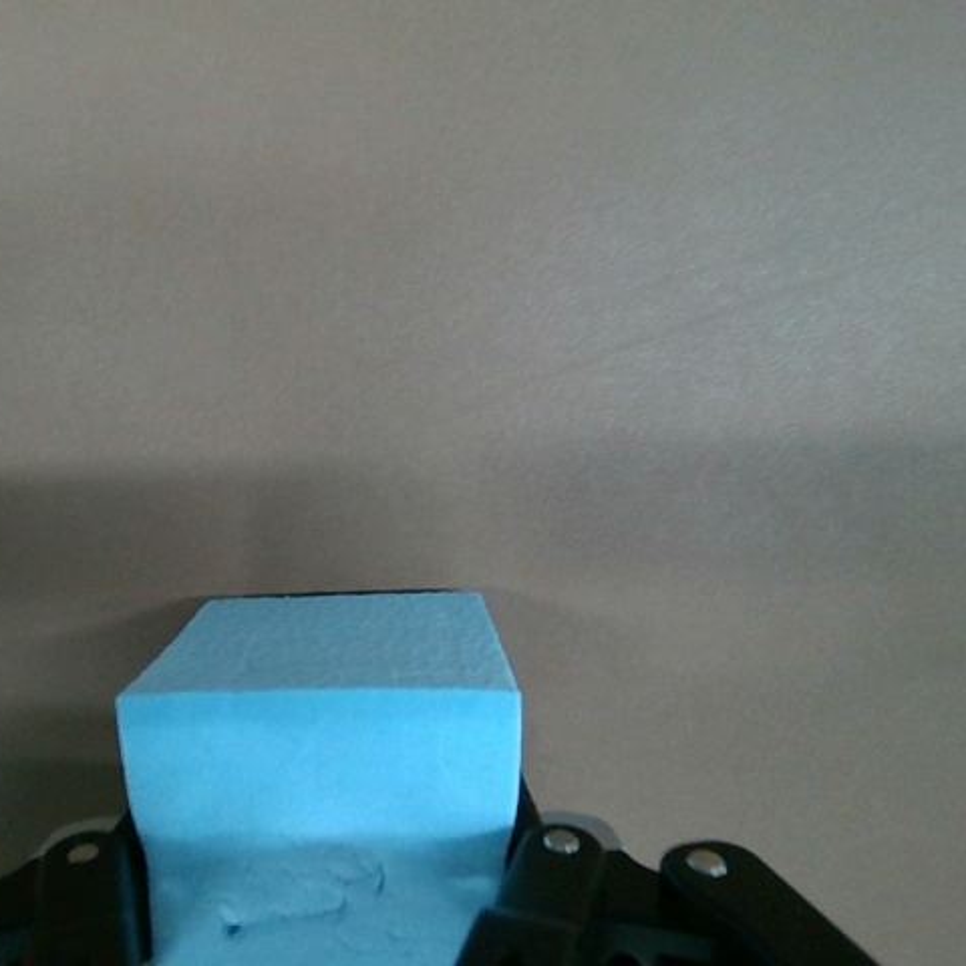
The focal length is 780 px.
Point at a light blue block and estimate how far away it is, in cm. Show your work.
Pixel: (323, 745)
Edge pixels: (125, 779), (518, 779)
Span in pixels = 518 - 125 = 393 px
Actual span ≈ 5.7 cm
Distance from the camera = focal length · actual span / span in pixels = 780 · 5.7 / 393 = 11.3 cm
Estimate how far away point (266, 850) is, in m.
0.115
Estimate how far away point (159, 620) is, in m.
0.182
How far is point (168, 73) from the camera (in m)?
0.173
